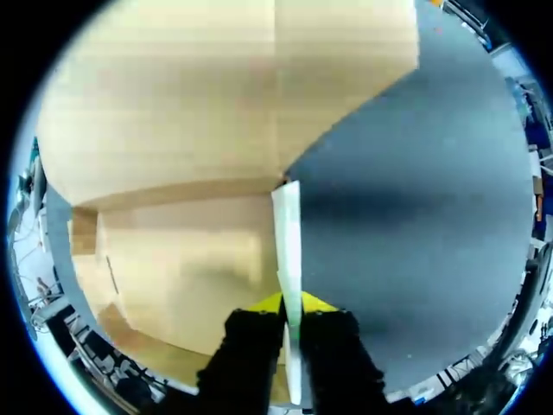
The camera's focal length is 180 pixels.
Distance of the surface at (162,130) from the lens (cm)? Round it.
Approximately 10 cm.
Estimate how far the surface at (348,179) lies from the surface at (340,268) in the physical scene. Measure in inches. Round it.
Approximately 2 in.
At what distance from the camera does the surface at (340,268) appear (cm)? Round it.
Approximately 10 cm.
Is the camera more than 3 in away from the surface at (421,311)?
Yes.
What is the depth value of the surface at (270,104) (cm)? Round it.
Approximately 9 cm.
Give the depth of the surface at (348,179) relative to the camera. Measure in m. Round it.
Approximately 0.10 m.
